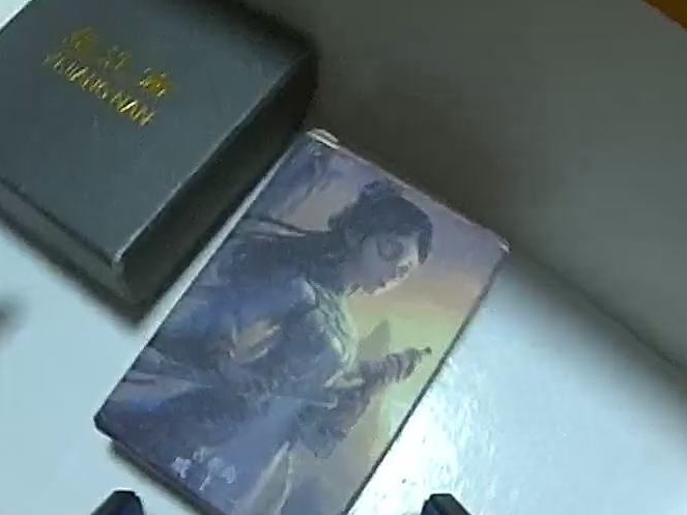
The estimated length of the illustrated card box at (277, 382) is 8.7cm.
The estimated width of the illustrated card box at (277, 382) is 5.6cm.
The illustrated card box at (277, 382) appears at a camera distance of 16.7cm.
